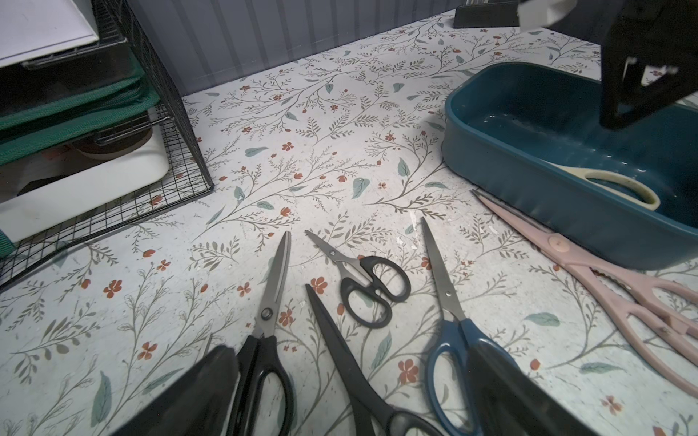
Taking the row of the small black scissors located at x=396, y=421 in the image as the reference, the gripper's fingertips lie above it.
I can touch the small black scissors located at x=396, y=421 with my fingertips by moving 3.1 centimetres to the right, 9.5 centimetres down and 2.3 centimetres forward.
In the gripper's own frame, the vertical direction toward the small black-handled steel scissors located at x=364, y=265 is down.
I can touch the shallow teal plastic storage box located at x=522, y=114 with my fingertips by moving 23.3 centimetres to the right, 5.6 centimetres up and 28.8 centimetres forward.
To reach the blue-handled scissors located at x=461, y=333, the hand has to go right.
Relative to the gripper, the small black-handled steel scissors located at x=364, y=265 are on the right.
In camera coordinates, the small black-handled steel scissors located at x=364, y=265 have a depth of 22.8 centimetres.
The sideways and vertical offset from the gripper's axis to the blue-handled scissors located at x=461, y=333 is 8.6 centimetres to the right and 6.9 centimetres down.
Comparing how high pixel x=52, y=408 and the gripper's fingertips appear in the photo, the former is lower.
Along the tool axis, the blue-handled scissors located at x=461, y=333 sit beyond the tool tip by 6.6 centimetres.
